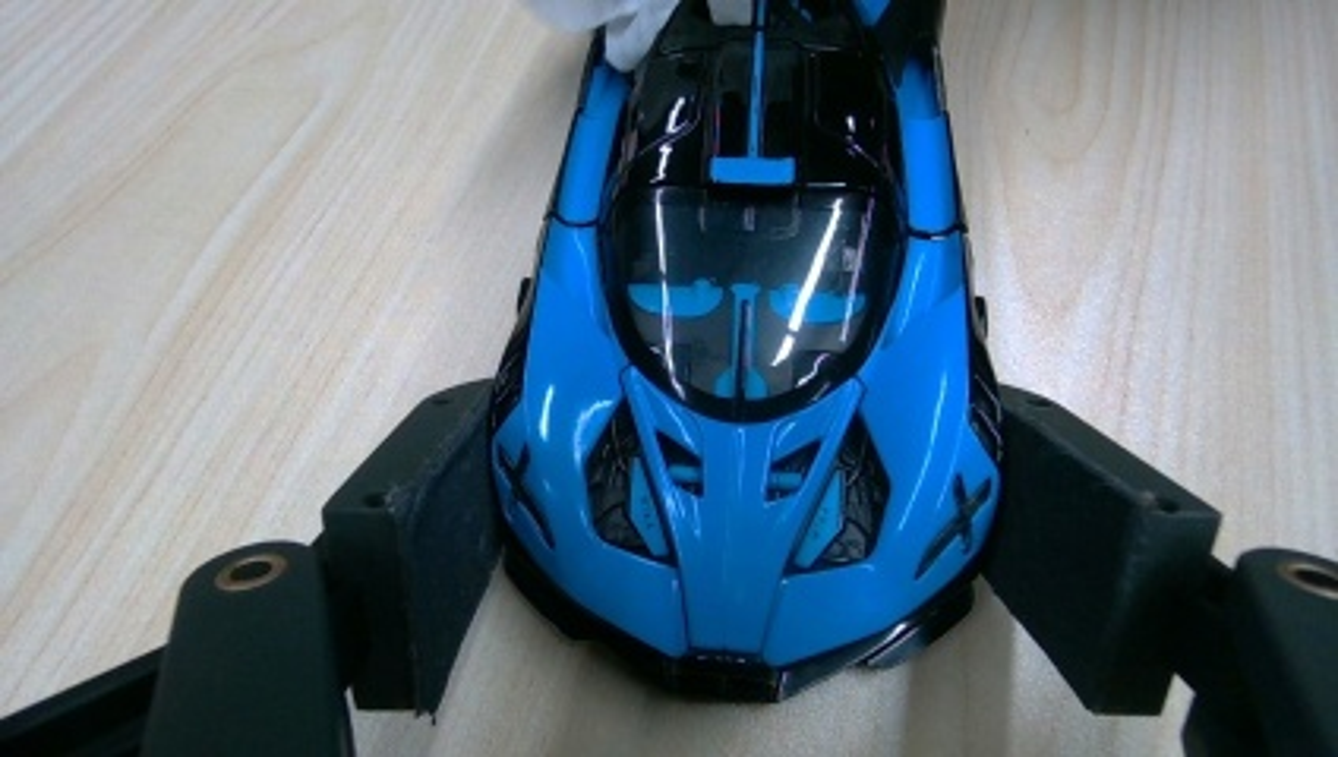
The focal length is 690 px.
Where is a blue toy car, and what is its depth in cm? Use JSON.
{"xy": [746, 443], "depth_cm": 7.8}
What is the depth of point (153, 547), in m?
0.110
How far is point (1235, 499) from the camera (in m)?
0.104
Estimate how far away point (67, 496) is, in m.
0.115
